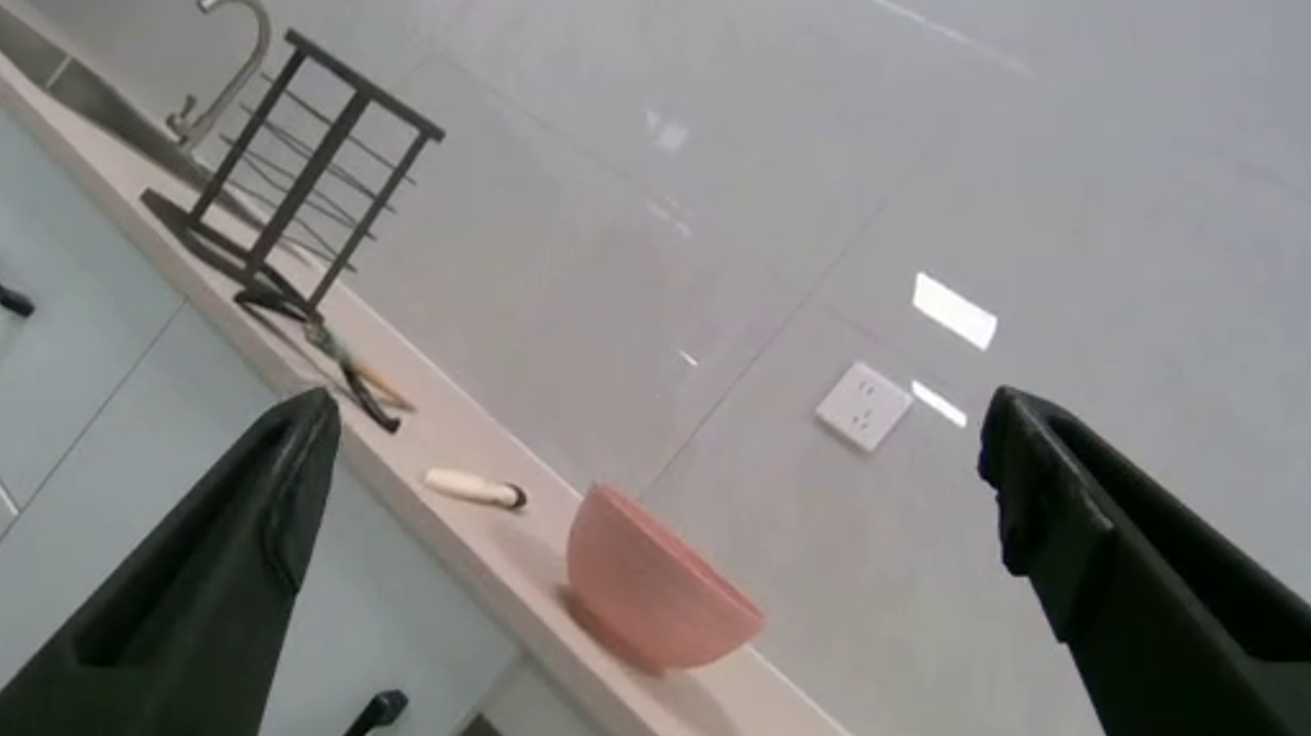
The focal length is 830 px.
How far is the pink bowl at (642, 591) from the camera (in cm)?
51.5
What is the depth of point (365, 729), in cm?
48.4
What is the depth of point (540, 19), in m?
1.340
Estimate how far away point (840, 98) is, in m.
1.105
